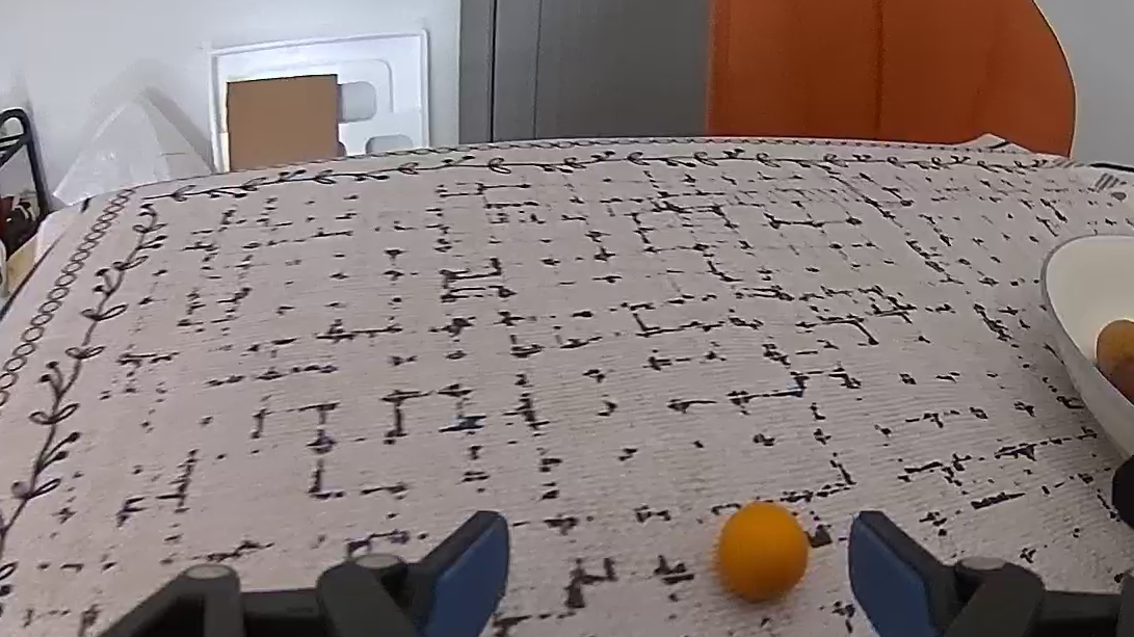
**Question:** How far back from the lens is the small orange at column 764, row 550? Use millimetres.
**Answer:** 185 mm

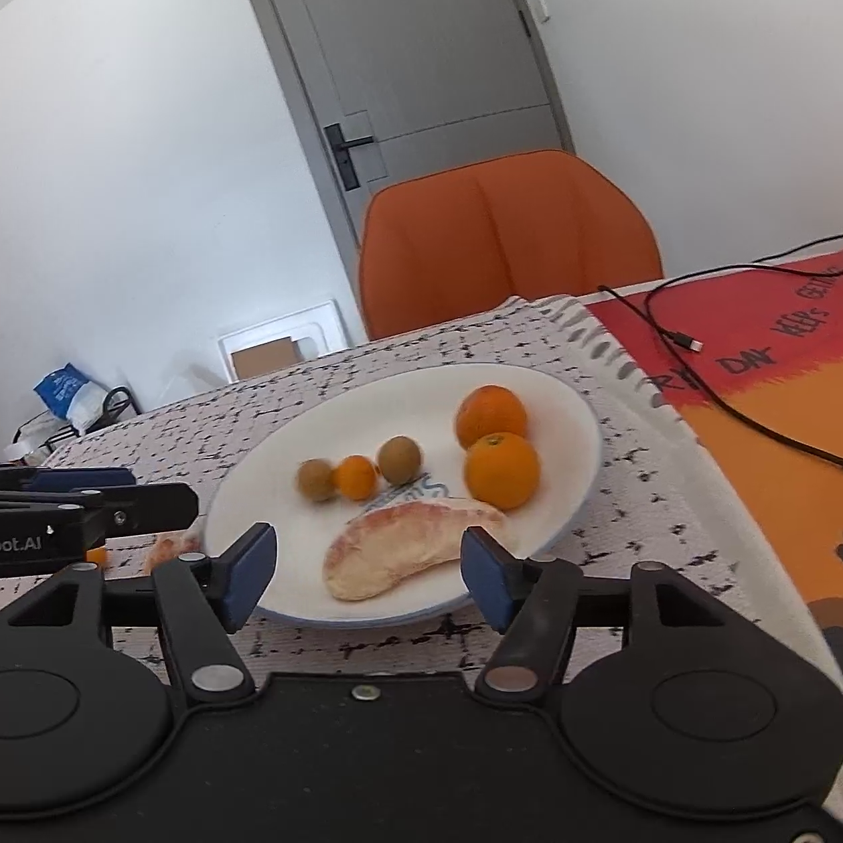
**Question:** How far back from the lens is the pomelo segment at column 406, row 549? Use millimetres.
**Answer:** 213 mm

